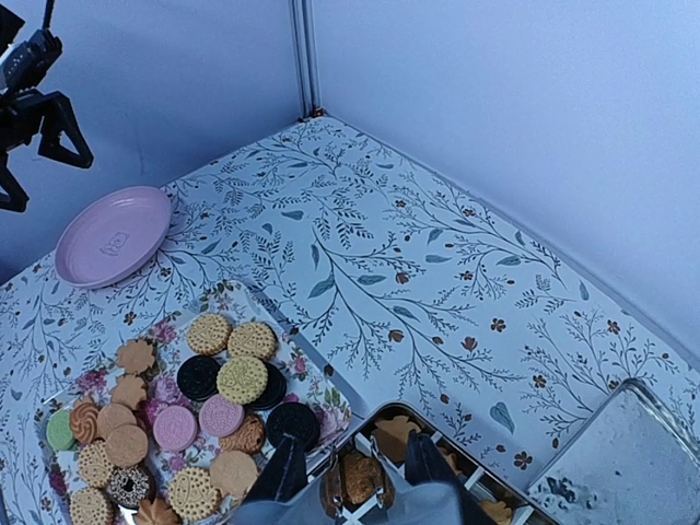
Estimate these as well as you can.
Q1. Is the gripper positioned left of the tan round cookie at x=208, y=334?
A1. no

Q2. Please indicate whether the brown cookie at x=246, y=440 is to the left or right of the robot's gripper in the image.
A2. left

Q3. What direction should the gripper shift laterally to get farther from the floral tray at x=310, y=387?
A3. right

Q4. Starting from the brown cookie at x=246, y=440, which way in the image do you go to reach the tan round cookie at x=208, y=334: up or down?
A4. up

